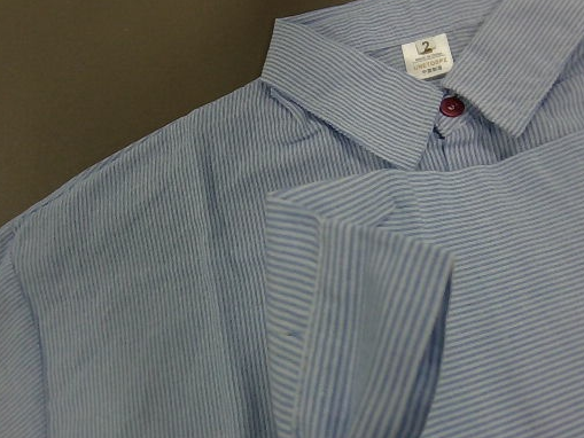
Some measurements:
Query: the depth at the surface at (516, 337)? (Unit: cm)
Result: About 26.0 cm.
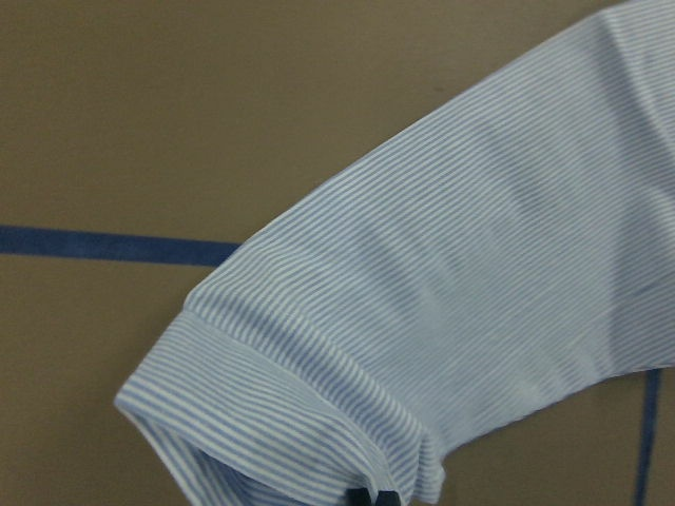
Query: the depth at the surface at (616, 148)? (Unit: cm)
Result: About 24.9 cm.
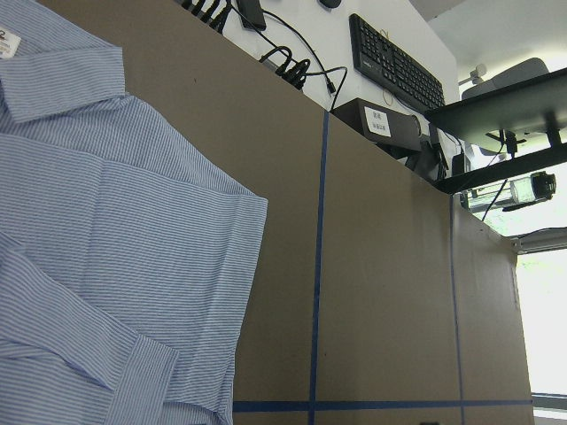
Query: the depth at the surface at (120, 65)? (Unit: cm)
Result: About 37.2 cm.
